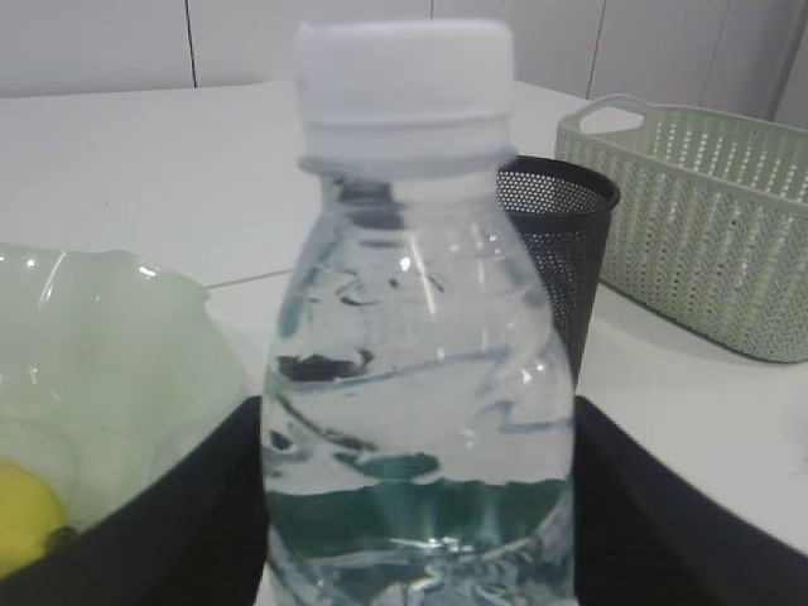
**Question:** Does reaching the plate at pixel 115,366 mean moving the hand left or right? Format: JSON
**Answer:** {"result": "left"}

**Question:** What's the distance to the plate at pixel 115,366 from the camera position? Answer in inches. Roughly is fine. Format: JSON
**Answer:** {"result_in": 11}

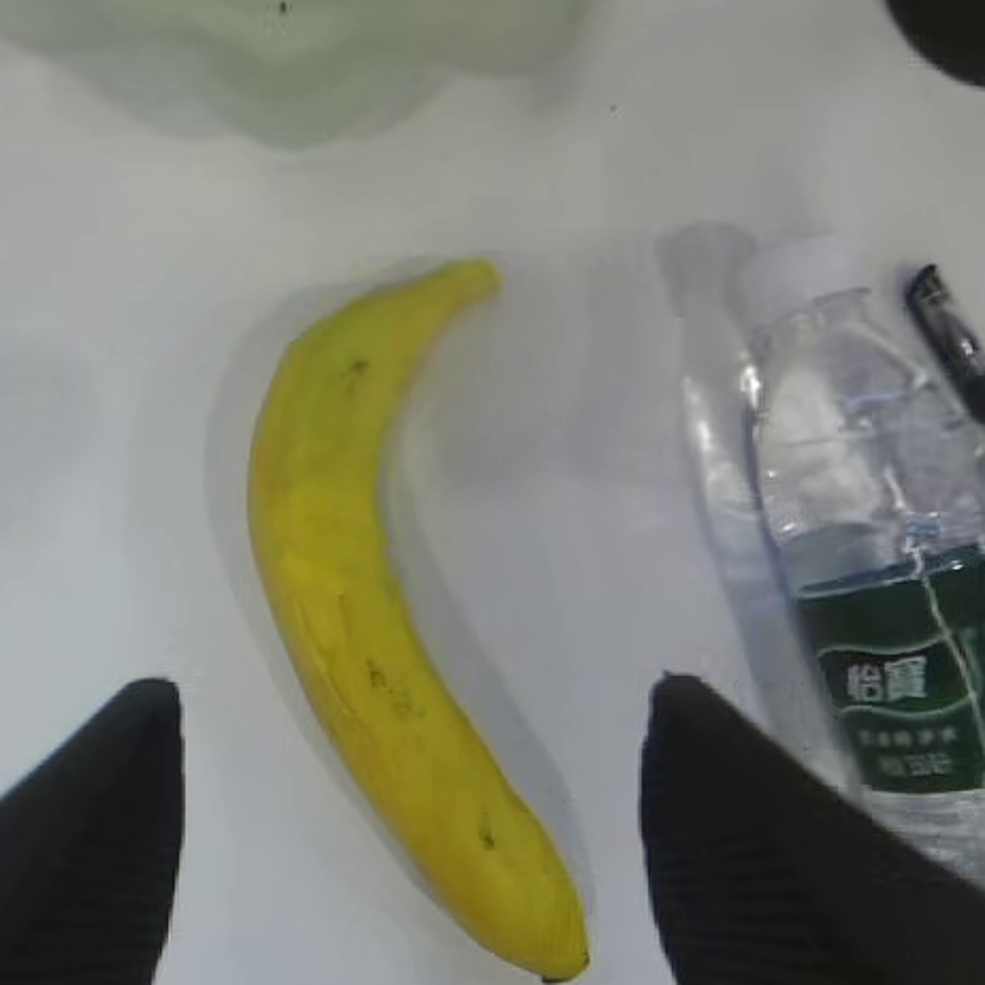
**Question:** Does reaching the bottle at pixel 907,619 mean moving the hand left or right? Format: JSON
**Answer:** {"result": "right"}

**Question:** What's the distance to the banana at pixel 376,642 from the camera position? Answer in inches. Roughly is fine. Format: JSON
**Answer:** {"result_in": 10}

